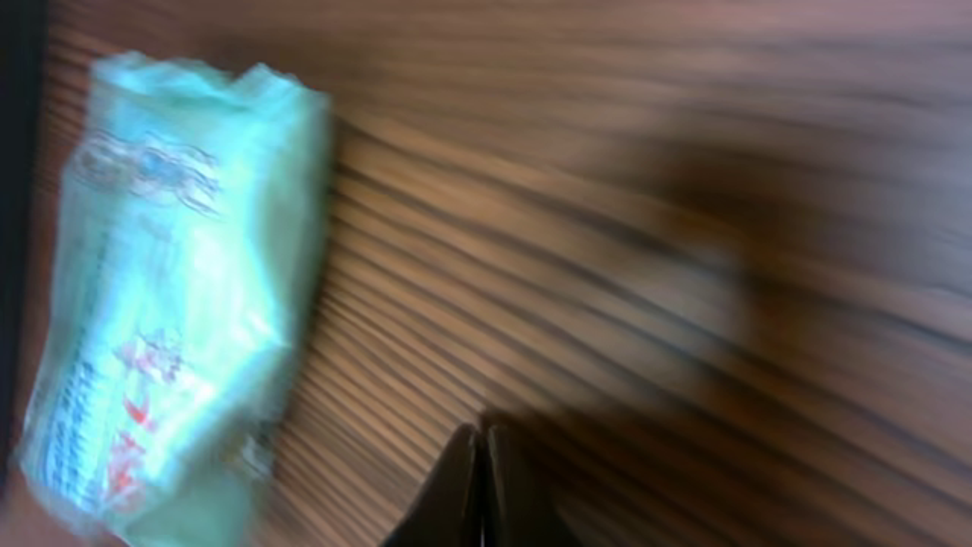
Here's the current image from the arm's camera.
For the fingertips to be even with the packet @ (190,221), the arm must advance 0.029 m.
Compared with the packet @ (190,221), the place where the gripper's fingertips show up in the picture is lower.
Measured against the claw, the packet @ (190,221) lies left.
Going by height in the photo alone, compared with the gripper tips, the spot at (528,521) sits lower.
